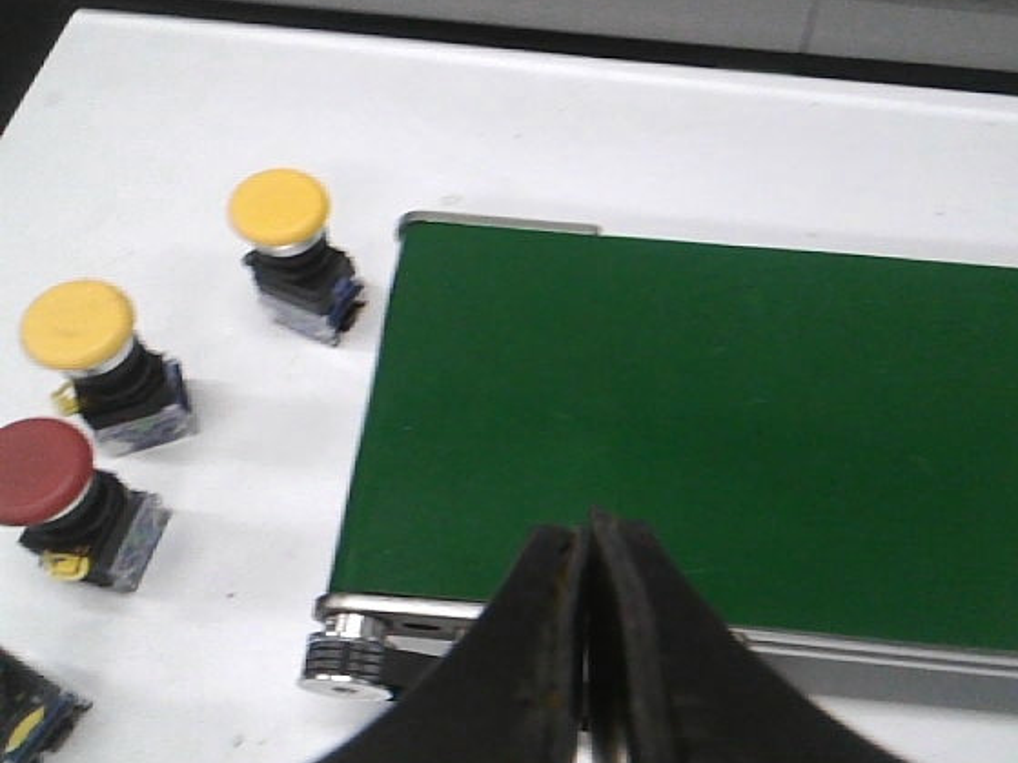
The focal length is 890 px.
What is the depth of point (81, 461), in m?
0.289
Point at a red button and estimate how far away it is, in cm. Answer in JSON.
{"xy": [46, 454], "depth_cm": 28.8}
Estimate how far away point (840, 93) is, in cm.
49.6
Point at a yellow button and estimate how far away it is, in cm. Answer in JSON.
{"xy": [79, 321], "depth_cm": 31.3}
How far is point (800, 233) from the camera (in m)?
0.443
